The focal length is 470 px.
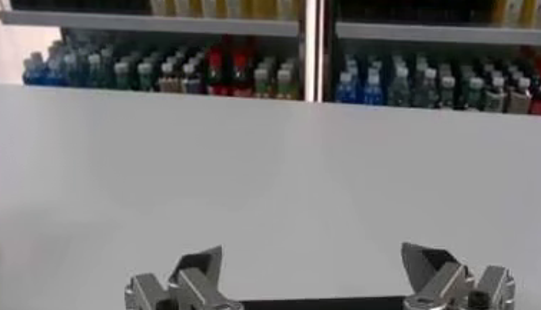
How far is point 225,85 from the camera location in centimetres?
143.3

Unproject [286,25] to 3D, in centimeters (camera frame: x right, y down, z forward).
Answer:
(4.9, -35.4, 130.4)

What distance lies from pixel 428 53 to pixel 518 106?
0.343 meters

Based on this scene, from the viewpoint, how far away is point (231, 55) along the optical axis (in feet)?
4.730

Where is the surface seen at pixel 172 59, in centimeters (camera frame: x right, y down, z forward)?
(-29.1, -28.8, 148.0)

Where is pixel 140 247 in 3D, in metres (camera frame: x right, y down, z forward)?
(-0.091, 0.067, 0.342)

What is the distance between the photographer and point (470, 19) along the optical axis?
1256 millimetres

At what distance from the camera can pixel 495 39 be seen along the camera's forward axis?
1.209 metres

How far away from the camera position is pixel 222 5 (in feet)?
4.446

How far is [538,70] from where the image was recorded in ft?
4.251

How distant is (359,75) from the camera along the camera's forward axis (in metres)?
1.427

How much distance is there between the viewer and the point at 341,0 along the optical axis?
129.3 cm

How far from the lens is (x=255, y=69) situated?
1.440 meters
